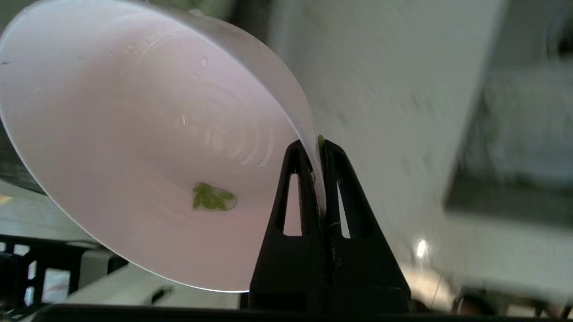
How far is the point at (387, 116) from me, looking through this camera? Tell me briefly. About 39.0 cm from the camera.
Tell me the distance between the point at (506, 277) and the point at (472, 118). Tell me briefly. Looks like 24.6 cm.
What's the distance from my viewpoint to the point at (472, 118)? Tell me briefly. Its depth is about 38.0 cm.
